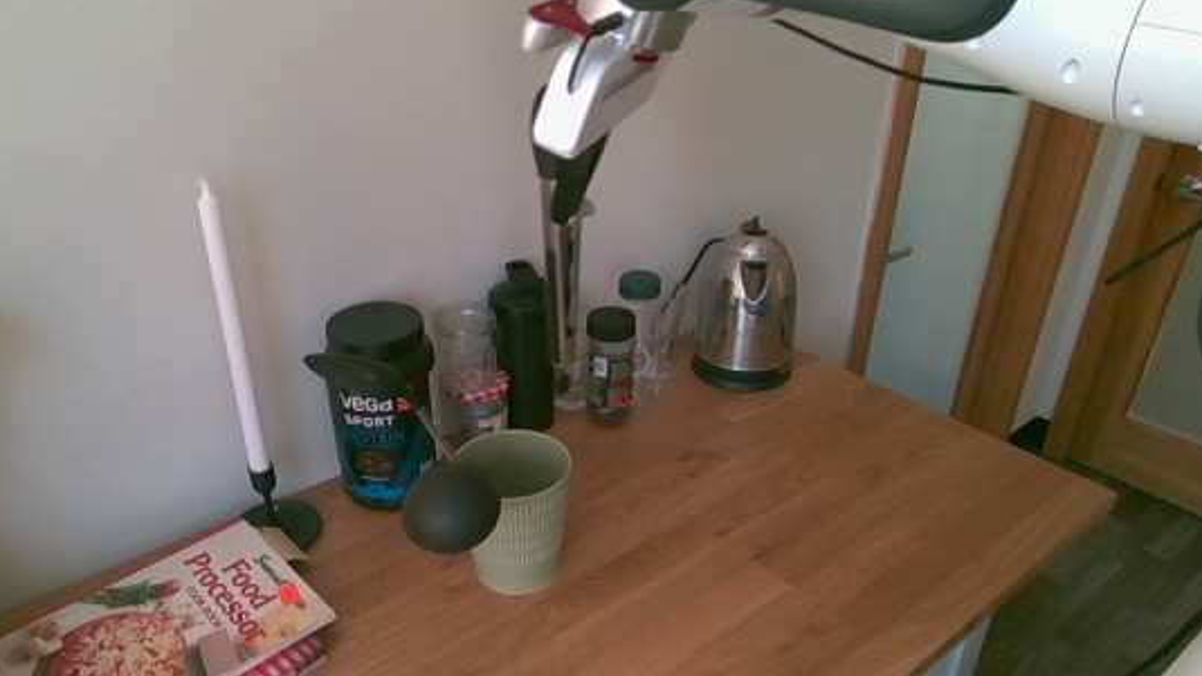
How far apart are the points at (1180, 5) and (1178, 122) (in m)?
0.052
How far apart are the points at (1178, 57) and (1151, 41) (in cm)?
1.3
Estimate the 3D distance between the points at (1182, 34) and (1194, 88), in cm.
2.4
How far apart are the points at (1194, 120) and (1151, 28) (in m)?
0.046
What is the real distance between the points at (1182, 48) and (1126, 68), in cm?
2.3
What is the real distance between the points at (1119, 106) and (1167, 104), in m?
0.021
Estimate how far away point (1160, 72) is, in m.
0.387
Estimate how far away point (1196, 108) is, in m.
0.387
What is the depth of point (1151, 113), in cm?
40.4
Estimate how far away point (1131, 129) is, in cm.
42.4
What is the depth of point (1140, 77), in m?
0.394
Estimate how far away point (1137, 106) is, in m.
0.405
